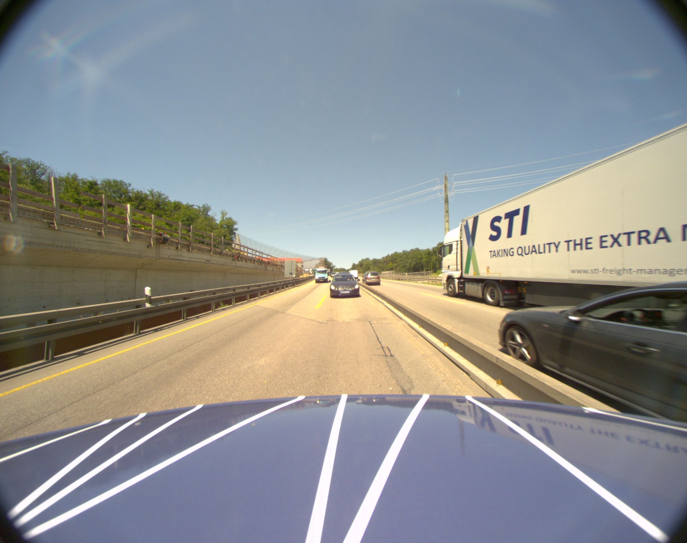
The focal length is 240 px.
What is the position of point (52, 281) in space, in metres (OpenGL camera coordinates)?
(-10.78, -0.26, -8.89)

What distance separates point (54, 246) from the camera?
8.09m

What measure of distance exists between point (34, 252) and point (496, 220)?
51.7ft

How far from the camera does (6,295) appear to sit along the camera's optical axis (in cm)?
765

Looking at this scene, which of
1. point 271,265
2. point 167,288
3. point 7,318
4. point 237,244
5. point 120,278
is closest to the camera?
point 7,318

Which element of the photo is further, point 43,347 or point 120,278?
point 120,278

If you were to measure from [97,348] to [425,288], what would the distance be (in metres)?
20.4

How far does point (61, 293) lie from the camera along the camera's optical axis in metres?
9.18

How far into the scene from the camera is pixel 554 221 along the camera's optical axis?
6.71 m

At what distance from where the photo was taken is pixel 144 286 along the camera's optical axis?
13.1 m

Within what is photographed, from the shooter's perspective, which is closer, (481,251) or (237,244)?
(481,251)

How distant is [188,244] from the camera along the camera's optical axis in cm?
1520

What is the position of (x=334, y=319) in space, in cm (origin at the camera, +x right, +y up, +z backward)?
(-36, -161, -868)

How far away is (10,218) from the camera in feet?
22.6

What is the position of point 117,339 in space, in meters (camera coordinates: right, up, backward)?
(-6.43, -1.83, -6.80)

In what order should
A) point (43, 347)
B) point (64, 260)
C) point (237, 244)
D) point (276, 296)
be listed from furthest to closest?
point (237, 244) > point (276, 296) > point (64, 260) > point (43, 347)

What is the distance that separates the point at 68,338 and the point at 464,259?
1354cm

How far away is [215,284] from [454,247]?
18879mm

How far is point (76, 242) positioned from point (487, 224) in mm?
15600

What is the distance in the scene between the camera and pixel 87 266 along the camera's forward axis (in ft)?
32.0

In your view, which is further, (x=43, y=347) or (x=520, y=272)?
(x=520, y=272)

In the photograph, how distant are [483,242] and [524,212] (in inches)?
96.9

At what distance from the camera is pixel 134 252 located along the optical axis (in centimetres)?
1125
